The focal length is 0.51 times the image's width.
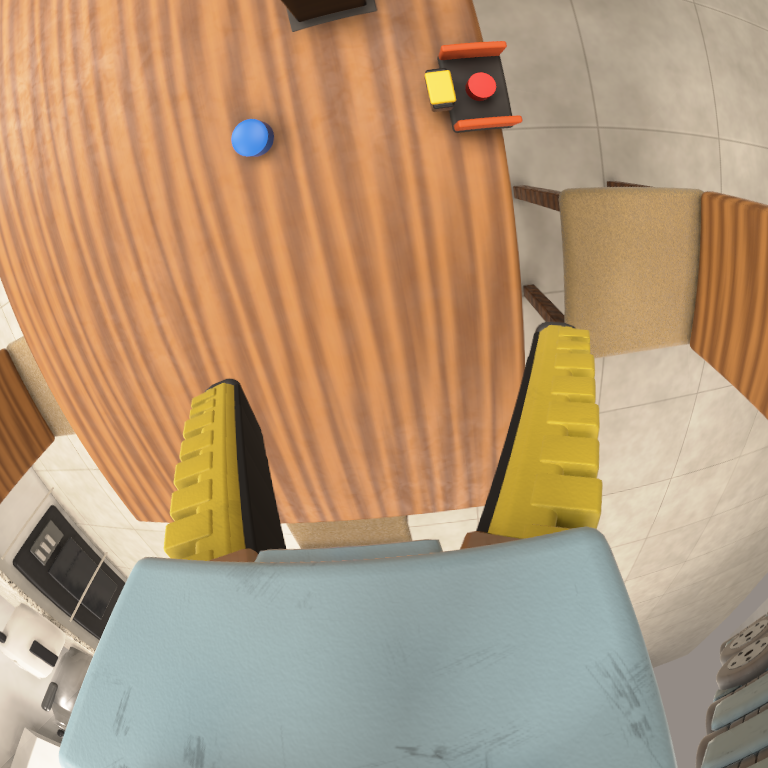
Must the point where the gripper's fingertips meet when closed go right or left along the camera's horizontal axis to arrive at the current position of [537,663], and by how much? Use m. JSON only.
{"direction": "right", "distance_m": 0.016}

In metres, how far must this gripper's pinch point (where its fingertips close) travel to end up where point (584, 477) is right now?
0.086

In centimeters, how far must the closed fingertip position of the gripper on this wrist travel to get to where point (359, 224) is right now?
45.6

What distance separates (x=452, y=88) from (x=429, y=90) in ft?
0.094

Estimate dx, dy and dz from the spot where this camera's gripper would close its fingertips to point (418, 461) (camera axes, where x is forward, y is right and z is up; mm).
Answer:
(617, 68, -154)

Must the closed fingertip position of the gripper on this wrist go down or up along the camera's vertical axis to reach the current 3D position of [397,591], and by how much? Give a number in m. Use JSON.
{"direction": "down", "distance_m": 0.026}

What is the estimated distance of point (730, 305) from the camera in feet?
2.083

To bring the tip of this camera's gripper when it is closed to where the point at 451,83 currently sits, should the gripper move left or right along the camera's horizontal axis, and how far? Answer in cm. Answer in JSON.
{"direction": "right", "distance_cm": 8.2}

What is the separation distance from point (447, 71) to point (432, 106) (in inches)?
2.05

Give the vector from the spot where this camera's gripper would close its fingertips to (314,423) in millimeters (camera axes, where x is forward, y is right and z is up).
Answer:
(581, -132, -75)

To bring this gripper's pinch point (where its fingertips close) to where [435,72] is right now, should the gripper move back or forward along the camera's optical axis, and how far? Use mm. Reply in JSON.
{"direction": "forward", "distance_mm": 223}

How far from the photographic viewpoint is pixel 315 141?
468 millimetres

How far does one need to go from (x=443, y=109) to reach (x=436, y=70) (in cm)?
5.5

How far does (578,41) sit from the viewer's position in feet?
2.700

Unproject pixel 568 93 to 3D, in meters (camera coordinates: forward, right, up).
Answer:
(0.936, 0.616, 0.969)

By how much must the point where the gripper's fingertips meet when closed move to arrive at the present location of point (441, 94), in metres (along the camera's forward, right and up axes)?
(0.238, 0.069, 0.354)

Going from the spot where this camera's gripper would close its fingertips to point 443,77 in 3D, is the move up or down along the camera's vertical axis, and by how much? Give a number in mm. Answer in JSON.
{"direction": "up", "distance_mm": 374}

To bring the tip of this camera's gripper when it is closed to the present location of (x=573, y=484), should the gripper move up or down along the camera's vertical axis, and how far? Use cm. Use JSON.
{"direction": "down", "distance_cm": 1.9}

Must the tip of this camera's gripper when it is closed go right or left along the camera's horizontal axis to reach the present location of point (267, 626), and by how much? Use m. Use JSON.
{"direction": "left", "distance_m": 0.016}

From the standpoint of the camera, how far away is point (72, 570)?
7.159 feet
